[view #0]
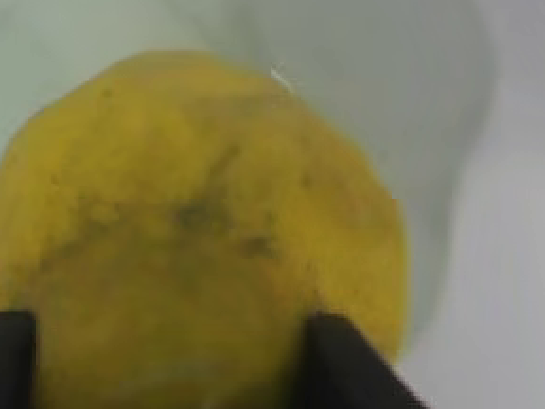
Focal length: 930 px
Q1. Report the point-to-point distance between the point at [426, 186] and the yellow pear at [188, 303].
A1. Approx. 8.3 in

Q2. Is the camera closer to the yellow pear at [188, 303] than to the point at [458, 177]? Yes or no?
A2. Yes

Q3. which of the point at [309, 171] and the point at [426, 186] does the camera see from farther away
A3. The point at [426, 186]

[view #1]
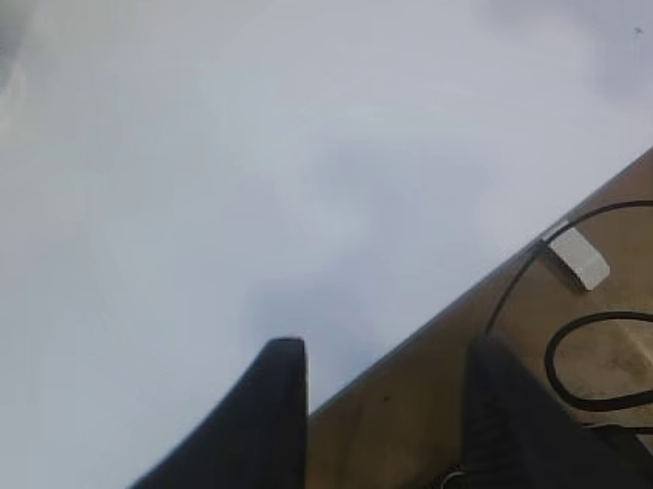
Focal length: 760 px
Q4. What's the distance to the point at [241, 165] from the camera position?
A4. Approx. 17.9 in

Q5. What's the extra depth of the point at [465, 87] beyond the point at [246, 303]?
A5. Approx. 2.9 in

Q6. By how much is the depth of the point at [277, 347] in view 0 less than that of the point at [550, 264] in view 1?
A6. 48.4 in

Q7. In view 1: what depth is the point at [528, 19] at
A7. Approx. 20.5 in

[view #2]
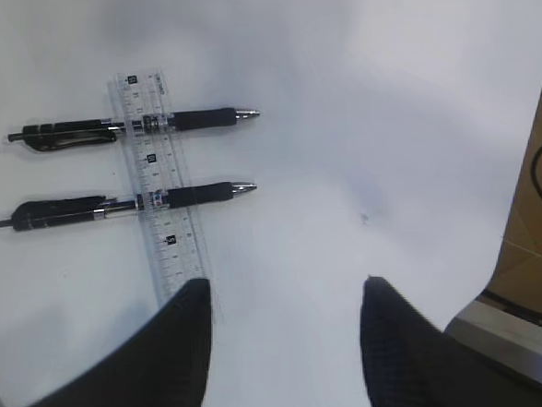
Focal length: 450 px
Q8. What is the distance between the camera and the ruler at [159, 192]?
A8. Approx. 10.7 in

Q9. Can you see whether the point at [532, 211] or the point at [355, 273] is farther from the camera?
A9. The point at [532, 211]

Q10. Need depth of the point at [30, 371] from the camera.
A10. Approx. 10.0 in

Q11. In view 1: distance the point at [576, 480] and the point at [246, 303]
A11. Approx. 13.6 in

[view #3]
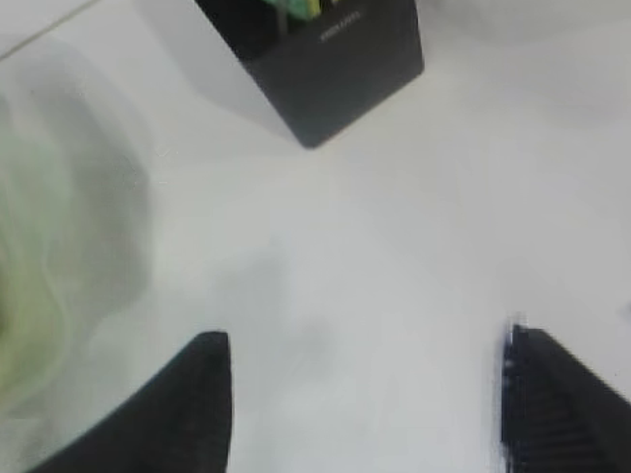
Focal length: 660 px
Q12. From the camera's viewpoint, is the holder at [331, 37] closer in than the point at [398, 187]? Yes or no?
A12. Yes

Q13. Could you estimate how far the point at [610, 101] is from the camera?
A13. Approx. 11.9 in

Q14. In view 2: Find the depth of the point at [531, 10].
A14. Approx. 13.4 in

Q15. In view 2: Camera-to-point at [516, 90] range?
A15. Approx. 12.9 in

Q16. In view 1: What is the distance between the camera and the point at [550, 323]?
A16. Approx. 50.8 in

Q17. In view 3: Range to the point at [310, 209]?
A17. Approx. 12.8 in

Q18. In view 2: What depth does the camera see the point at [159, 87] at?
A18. Approx. 11.0 in

